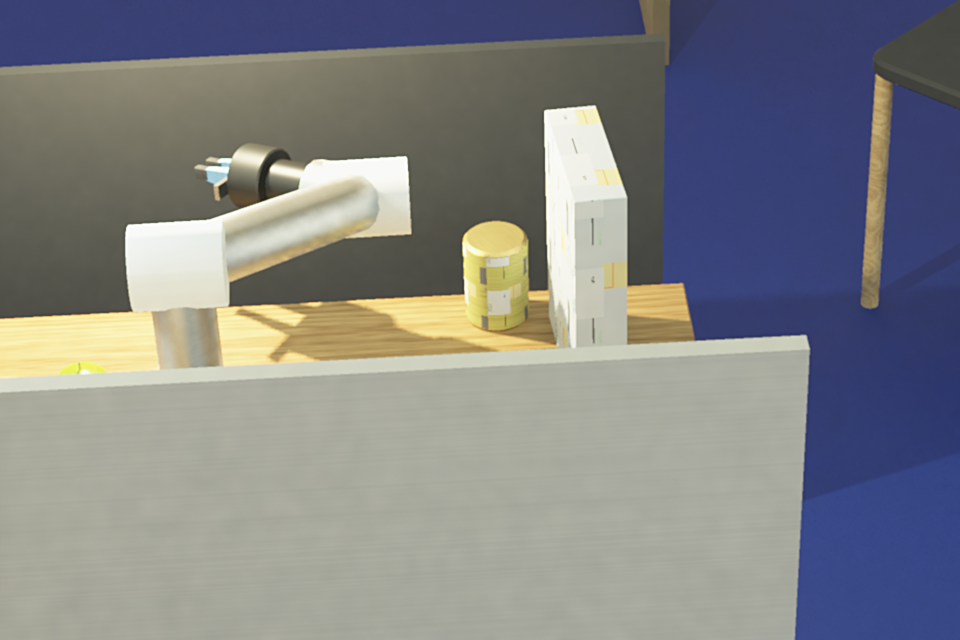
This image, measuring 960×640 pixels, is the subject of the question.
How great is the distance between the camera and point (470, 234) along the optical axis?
2937mm

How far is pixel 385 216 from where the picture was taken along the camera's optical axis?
2.809m

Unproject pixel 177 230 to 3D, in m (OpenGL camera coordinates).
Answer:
(-0.297, 0.088, -2.496)

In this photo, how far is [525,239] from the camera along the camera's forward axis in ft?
9.609

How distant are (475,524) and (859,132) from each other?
100.69 inches

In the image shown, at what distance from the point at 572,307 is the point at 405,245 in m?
0.639

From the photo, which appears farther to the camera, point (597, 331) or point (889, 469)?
point (889, 469)

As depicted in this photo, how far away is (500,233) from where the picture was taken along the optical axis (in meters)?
2.937

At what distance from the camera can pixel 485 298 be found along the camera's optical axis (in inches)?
115.69

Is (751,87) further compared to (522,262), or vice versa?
(751,87)

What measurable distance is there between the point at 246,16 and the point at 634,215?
6.186ft

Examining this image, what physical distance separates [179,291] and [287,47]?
2.513 metres

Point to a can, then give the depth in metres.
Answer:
[496, 276], 2.918 metres

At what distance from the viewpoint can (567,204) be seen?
2720mm

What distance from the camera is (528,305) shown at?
9.773 ft

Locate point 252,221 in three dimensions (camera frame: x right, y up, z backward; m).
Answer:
(-0.233, 0.101, -2.599)

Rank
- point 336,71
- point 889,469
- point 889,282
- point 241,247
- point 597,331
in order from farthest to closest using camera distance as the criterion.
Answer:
1. point 889,282
2. point 889,469
3. point 336,71
4. point 597,331
5. point 241,247

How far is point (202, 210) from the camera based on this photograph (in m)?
3.323
